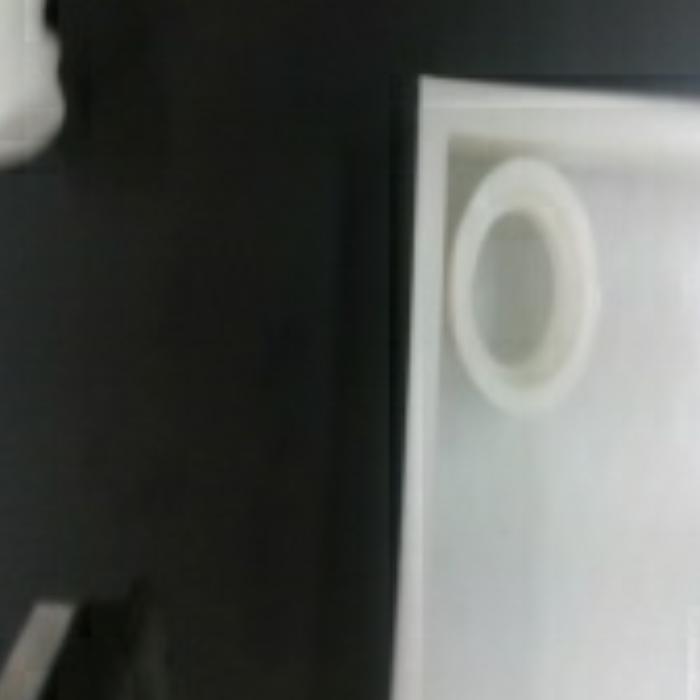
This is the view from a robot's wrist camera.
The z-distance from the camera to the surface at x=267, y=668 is 18 cm.
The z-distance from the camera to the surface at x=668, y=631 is 17 cm.
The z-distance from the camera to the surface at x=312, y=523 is 18 cm.
